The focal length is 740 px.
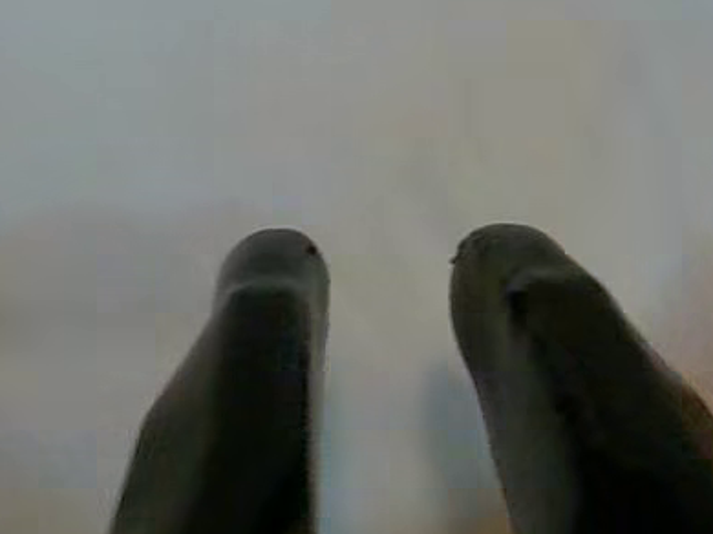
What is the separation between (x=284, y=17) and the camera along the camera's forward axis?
17.4 centimetres

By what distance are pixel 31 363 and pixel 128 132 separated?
0.051 m

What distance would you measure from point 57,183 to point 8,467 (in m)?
0.056

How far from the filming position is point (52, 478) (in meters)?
0.140

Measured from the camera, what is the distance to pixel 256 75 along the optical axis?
167 mm

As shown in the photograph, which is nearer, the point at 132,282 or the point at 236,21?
the point at 132,282

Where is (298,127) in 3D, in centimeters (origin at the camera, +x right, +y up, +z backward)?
(-1.3, 3.1, -16.4)

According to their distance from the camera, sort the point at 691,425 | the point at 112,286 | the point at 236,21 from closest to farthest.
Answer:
the point at 691,425, the point at 112,286, the point at 236,21

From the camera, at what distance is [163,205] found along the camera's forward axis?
0.500 feet

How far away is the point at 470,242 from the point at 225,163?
0.219ft

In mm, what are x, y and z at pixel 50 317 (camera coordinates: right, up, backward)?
(-61, -10, -145)

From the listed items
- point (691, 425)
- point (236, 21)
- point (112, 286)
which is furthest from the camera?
point (236, 21)

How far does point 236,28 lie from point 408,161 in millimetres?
51

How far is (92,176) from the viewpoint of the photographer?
15.2 cm

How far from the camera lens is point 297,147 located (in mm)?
162

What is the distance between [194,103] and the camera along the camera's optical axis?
0.530 feet

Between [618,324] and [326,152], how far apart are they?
0.323 ft

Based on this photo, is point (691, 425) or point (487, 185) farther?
point (487, 185)

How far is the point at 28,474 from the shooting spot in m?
0.140

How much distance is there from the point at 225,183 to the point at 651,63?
4.57 inches

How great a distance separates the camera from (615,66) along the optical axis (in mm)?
189

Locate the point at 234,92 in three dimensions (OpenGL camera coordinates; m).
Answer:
(-0.027, 0.039, -0.164)
